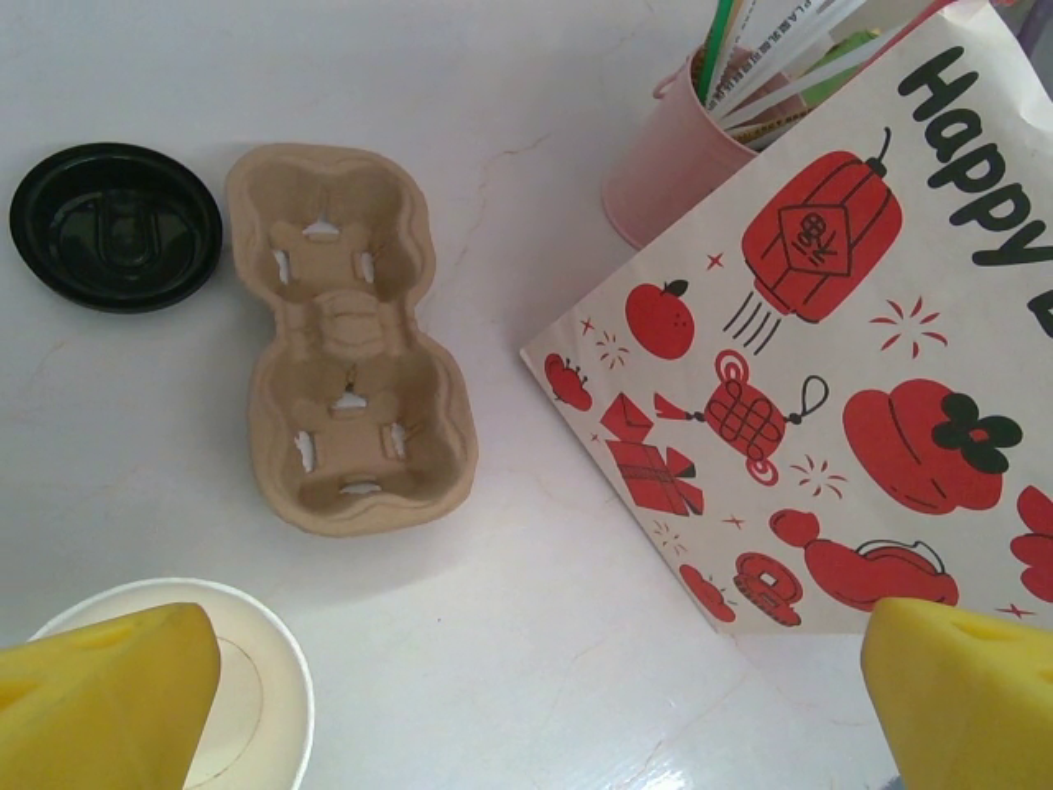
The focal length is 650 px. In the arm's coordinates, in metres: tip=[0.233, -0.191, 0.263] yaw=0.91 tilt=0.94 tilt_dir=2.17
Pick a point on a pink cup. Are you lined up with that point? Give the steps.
Pink cup: pixel (681, 157)
Going straight down, the gripper lands at: (333, 674)
Gap right in the image ~ 0.166 m
Gap up in the image ~ 0.295 m
Image right, in the arm's axes = (cos(yaw), sin(yaw)) = (cos(0.91), sin(0.91)) = (0.614, 0.790)
Image up, in the arm's axes = (-sin(yaw), cos(yaw)) = (-0.790, 0.614)
Move = gap right * image right + gap up * image up = 0.166 * (0.614, 0.790) + 0.295 * (-0.790, 0.614) = (-0.131, 0.312) m
New position = tip + move = (0.233, -0.191) + (-0.131, 0.312) = (0.102, 0.121) m
Distance to move = sqrt((-0.131)**2 + 0.312**2) = 0.338 m
Lined up (within 0.02 m)? 0.338 >= 0.02, so no
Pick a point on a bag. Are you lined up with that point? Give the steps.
Bag: pixel (828, 387)
Going straight down, the gripper lands at: (333, 674)
Gap right in the image ~ 0.150 m
Gap up in the image ~ 0.096 m
Image right, in the arm's axes = (cos(yaw), sin(yaw)) = (cos(0.91), sin(0.91)) = (0.614, 0.790)
Image up, in the arm's axes = (-sin(yaw), cos(yaw)) = (-0.790, 0.614)
Move = gap right * image right + gap up * image up = 0.150 * (0.614, 0.790) + 0.096 * (-0.790, 0.614) = (0.016, 0.177) m
New position = tip + move = (0.233, -0.191) + (0.016, 0.177) = (0.249, -0.014) m
Distance to move = sqrt(0.016**2 + 0.177**2) = 0.178 m
Lined up (within 0.02 m)? 0.178 >= 0.02, so no
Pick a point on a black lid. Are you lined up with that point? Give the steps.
Black lid: pixel (119, 229)
Going straight down, the gripper lands at: (333, 674)
Gap right in the image ~ -0.134 m
Gap up in the image ~ 0.210 m
Image right, in the arm's axes = (cos(yaw), sin(yaw)) = (cos(0.91), sin(0.91)) = (0.614, 0.790)
Image up, in the arm's axes = (-sin(yaw), cos(yaw)) = (-0.790, 0.614)
Move = gap right * image right + gap up * image up = -0.134 * (0.614, 0.790) + 0.210 * (-0.790, 0.614) = (-0.248, 0.023) m
New position = tip + move = (0.233, -0.191) + (-0.248, 0.023) = (-0.015, -0.168) m
Distance to move = sqrt((-0.248)**2 + 0.023**2) = 0.249 m
Lined up (within 0.02 m)? 0.249 >= 0.02, so no
